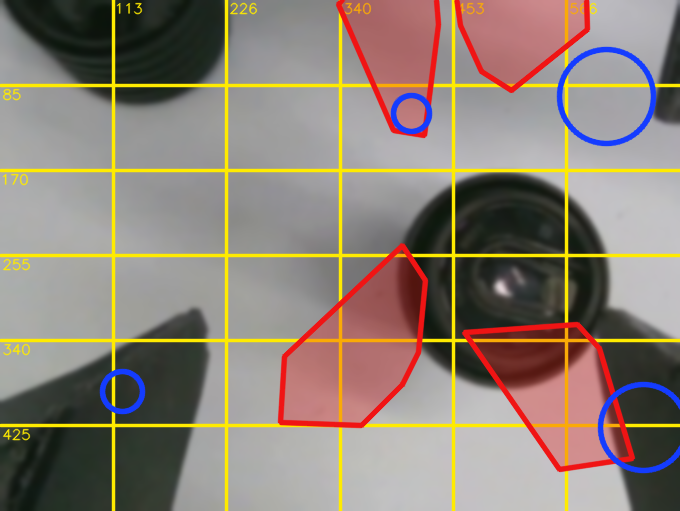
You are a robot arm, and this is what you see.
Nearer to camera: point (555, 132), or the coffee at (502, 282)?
coffee at (502, 282)
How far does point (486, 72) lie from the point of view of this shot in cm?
37.6
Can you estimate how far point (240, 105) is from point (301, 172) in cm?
4.9
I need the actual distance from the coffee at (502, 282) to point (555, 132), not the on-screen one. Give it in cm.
15.0
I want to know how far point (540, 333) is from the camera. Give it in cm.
26.2
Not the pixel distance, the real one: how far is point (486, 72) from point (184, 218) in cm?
18.7
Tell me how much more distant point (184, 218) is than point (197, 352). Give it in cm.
21.6
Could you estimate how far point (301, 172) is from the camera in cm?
36.8
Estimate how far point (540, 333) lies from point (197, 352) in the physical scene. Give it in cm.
15.9
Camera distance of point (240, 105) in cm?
37.0
